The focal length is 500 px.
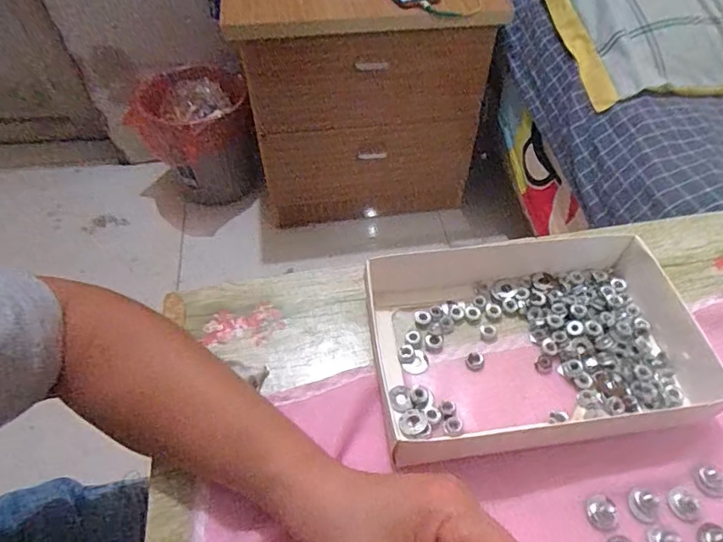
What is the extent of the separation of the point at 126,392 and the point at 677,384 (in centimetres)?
34.3

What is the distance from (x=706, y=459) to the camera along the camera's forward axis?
0.295 meters

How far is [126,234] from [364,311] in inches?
34.21

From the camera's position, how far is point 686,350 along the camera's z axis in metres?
0.327

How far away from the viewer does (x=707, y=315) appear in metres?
0.362

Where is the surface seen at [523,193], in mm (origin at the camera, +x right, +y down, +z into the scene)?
(272, -130, 831)

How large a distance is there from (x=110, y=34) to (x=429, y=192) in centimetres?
66.6

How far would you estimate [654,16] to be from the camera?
743mm

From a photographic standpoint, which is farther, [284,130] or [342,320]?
[284,130]

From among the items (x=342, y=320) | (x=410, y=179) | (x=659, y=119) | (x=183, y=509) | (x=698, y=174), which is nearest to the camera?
(x=183, y=509)

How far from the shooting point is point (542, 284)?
381mm

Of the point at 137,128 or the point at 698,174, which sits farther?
the point at 137,128

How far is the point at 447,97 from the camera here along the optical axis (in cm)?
90.4

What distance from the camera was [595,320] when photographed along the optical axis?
356 mm

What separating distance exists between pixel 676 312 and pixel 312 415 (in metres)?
0.261

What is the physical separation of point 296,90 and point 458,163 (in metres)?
0.329

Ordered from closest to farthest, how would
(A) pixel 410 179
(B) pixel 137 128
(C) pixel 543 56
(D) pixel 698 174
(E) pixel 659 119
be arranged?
(D) pixel 698 174 → (E) pixel 659 119 → (C) pixel 543 56 → (A) pixel 410 179 → (B) pixel 137 128

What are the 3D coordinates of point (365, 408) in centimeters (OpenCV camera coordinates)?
(0.3, 8.8, 32.4)

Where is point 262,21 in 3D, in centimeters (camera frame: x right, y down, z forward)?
(-17.0, -43.1, 88.3)

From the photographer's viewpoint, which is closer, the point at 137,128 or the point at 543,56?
the point at 543,56

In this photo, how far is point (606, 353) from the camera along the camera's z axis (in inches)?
13.36

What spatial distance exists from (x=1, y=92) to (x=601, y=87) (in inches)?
46.42

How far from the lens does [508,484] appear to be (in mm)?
287
